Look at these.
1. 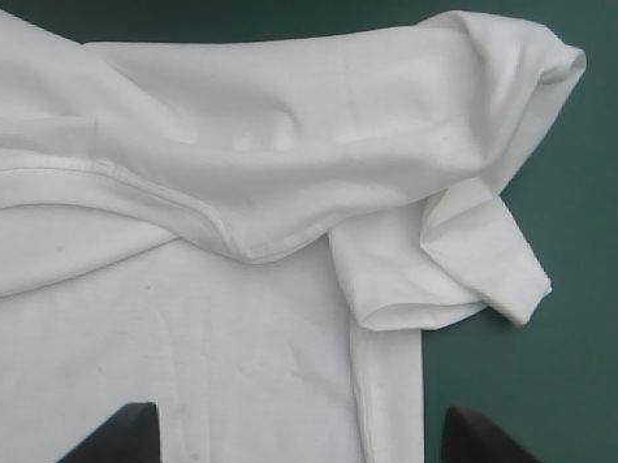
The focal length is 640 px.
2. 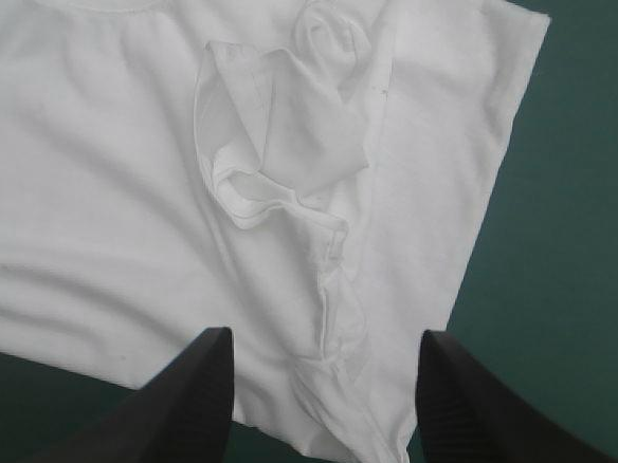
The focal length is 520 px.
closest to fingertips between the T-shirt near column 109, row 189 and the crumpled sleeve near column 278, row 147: crumpled sleeve
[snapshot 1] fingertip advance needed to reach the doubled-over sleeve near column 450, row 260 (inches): 7.9
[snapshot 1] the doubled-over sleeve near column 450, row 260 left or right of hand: right
